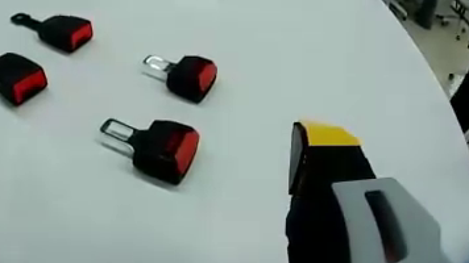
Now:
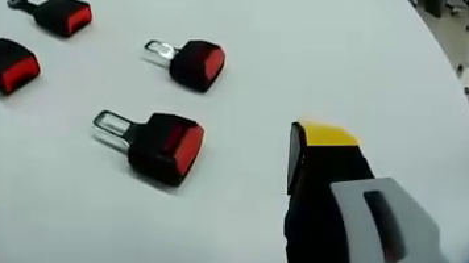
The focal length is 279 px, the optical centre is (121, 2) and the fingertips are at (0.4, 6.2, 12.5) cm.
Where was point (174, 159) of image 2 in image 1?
[175, 159]
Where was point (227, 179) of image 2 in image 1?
[223, 179]
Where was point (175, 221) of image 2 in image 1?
[175, 221]
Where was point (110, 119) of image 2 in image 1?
[115, 126]
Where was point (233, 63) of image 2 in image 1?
[226, 76]
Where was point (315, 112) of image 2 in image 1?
[311, 115]
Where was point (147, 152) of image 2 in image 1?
[151, 154]
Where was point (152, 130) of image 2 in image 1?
[153, 136]
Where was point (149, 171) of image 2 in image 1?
[152, 171]
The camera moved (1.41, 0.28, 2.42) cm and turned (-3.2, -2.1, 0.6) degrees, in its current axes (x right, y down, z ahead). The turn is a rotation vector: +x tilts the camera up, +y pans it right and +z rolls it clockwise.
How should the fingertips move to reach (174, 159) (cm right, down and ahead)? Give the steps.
In image 1: (175, 159)
Lens distortion: too large to triangulate
Depth by eye ≈ 16.8 cm
Right of the camera ≈ 3.7 cm
Down from the camera ≈ 10.9 cm
Offset = (right, down, depth) − fingertips = (3.7, 10.9, 16.8) − (0.4, 6.2, 12.5) = (3.3, 4.7, 4.3) cm
Is that point where the fingertips would close? no
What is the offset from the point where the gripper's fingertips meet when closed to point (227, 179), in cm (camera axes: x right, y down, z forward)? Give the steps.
In image 1: (223, 179)
Lens distortion: too large to triangulate
Depth by eye ≈ 17.3 cm
Right of the camera ≈ 8.2 cm
Down from the camera ≈ 13.8 cm
Offset = (right, down, depth) − fingertips = (8.2, 13.8, 17.3) − (0.4, 6.2, 12.5) = (7.8, 7.6, 4.8) cm
Is that point where the fingertips would close? no
